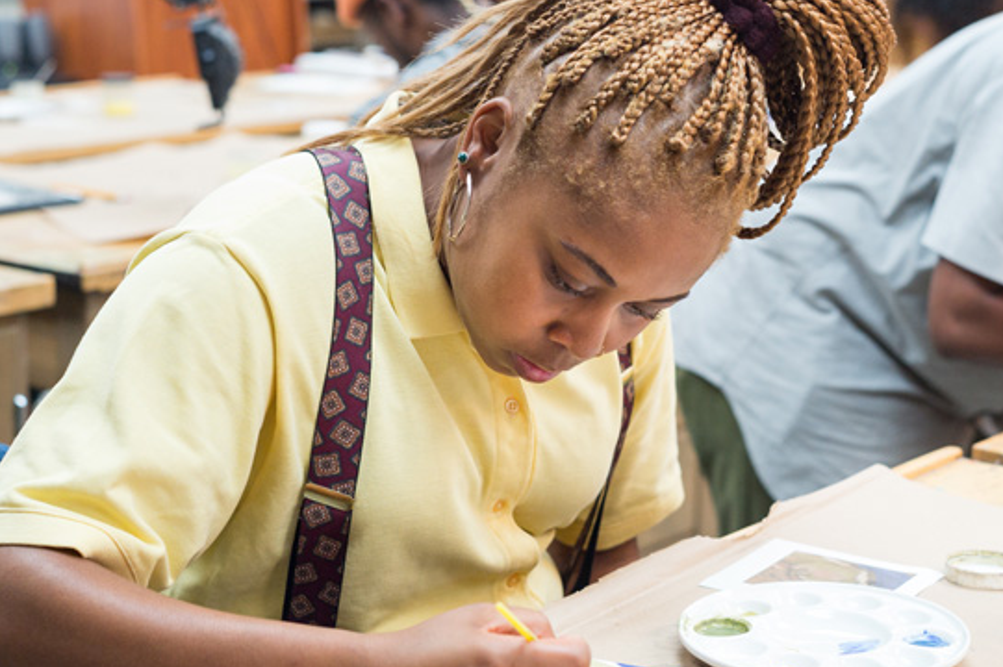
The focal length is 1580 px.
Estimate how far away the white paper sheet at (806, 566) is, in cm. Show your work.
Edge pixels: (720, 571), (941, 577)
Actual span ≈ 19.1 cm
Span in pixels = √((941 − 720)² + (577 − 571)²) = 221 px
Depth = focal length × actual span / span in pixels = 1580 × 19.1 / 221 = 136.6 cm
